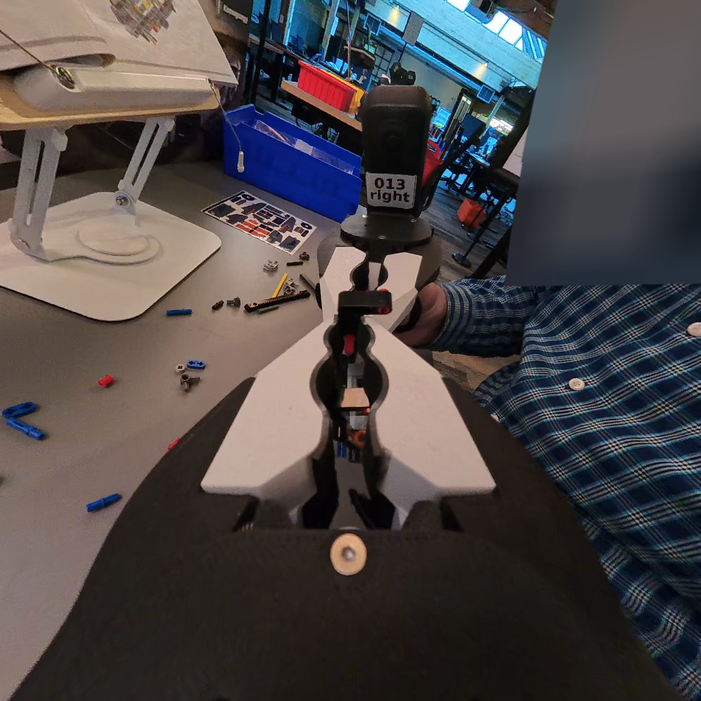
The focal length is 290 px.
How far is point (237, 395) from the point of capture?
0.087 meters

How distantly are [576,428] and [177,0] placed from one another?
22.49 inches

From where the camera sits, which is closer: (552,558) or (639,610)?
(552,558)

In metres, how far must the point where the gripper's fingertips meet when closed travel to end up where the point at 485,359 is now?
2.052

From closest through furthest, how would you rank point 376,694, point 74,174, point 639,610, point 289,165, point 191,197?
point 376,694 → point 639,610 → point 74,174 → point 191,197 → point 289,165

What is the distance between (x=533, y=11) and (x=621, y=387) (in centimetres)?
721.5

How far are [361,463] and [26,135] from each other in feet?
1.210

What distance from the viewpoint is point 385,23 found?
4.821 meters

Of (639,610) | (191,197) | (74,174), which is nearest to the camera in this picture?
(639,610)

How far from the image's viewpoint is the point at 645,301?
0.778 ft

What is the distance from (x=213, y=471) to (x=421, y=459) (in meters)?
0.048

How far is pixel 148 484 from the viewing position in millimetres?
64

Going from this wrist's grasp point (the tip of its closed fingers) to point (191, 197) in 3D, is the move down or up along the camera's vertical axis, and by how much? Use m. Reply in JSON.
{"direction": "up", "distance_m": 0.243}

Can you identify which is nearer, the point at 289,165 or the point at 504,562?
the point at 504,562

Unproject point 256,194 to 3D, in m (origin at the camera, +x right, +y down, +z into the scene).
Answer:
(-0.193, -0.320, 0.602)

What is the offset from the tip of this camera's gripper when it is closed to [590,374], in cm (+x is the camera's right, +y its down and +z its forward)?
(20.1, 3.5, 9.4)

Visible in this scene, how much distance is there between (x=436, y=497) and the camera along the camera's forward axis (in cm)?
6.2

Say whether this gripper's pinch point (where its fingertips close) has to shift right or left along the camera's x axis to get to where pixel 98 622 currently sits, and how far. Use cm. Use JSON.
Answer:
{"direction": "left", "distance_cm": 3.9}

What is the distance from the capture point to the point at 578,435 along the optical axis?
22.0 centimetres

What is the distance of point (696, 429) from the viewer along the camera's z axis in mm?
184

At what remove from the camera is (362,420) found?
5.07 inches

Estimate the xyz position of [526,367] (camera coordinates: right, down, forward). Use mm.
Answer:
(170, 16, 284)

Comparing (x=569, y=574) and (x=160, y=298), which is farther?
(x=160, y=298)

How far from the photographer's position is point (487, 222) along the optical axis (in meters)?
3.163

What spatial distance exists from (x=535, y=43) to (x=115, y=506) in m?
7.457

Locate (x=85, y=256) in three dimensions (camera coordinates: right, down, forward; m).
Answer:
(-0.283, -0.100, 0.314)

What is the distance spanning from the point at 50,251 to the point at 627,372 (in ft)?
1.749
